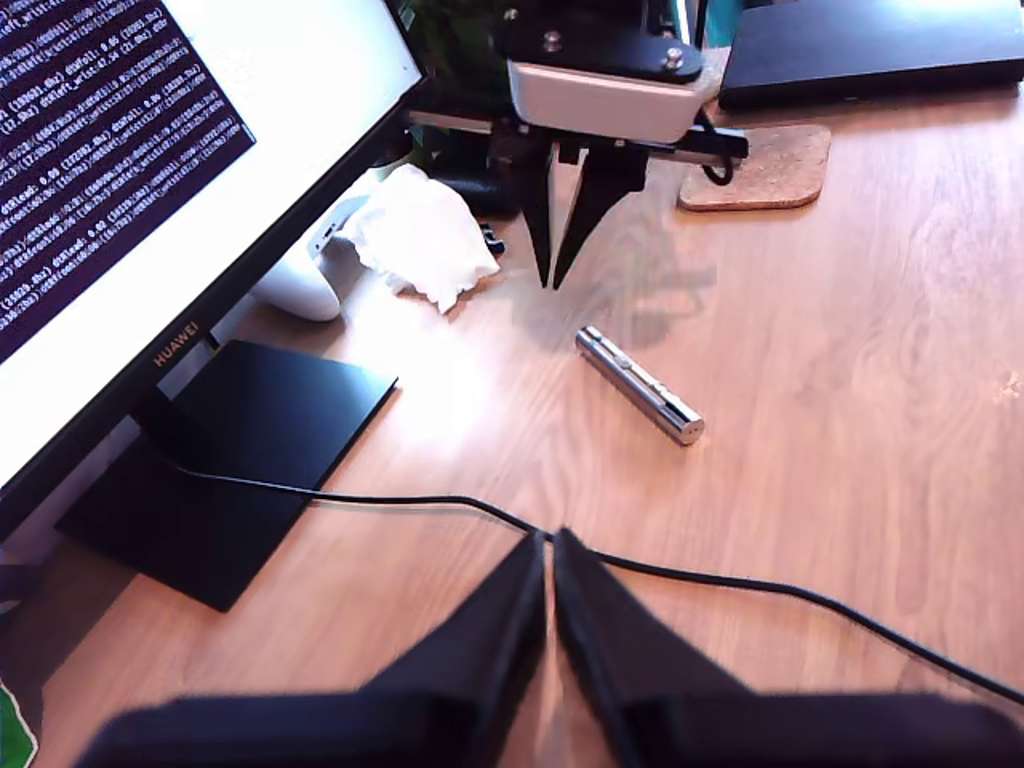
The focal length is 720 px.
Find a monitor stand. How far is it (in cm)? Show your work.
Position in the image: (264, 415)
Opposite edges: (138, 570), (297, 353)
Size in the image = sqrt((297 - 138)^2 + (570 - 353)^2) = 269 px
Physical size: about 18.5 cm
Depth = focal length * physical size / size in the image = 720 * 18.5 / 269 = 49.5 cm
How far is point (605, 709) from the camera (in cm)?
8.3
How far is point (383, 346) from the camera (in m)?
0.544
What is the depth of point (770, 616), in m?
0.324
